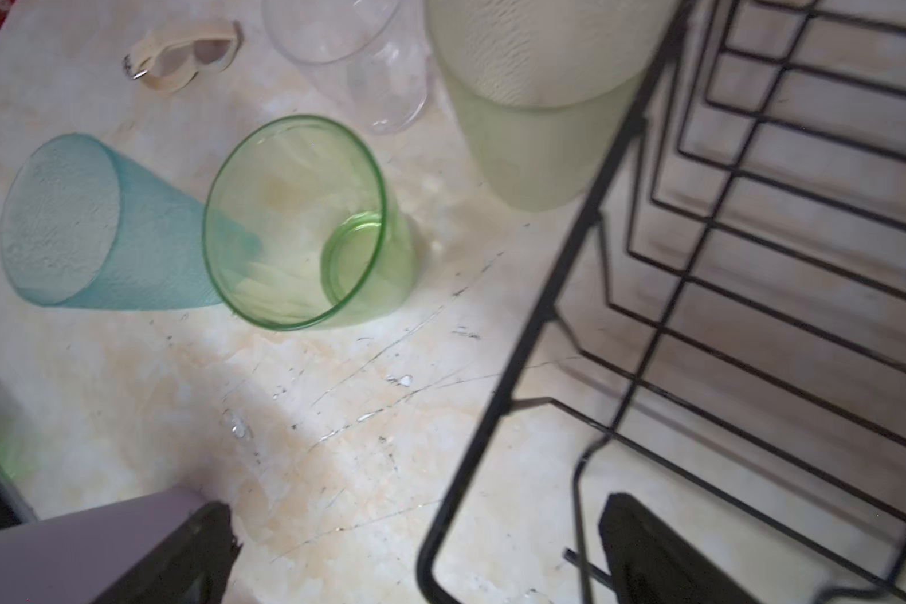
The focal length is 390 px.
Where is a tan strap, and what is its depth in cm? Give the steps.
Location: (194, 47)
Edges: (124, 69), (239, 43)
Apparent size = √((239 − 124)² + (69 − 43)²) = 118 px
Physical size ≈ 8.1 cm
Distance from the camera = focal length × physical size / apparent size = 390 × 8.1 / 118 = 26.8 cm
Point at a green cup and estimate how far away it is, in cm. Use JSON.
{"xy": [328, 269], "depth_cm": 24.9}
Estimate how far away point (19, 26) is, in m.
0.354
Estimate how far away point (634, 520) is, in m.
0.087
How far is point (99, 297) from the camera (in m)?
0.180
